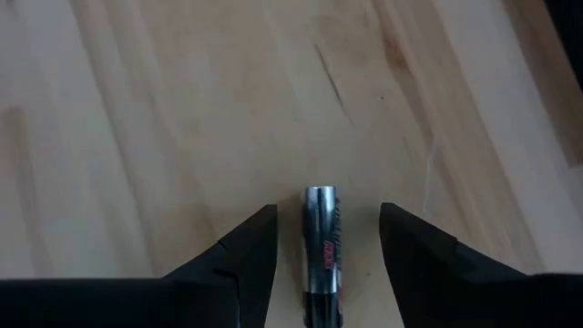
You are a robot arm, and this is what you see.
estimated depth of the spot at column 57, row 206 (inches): 4
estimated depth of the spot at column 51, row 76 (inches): 5
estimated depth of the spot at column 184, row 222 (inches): 4
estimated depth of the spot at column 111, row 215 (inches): 4
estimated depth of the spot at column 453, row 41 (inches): 5
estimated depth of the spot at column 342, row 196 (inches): 4
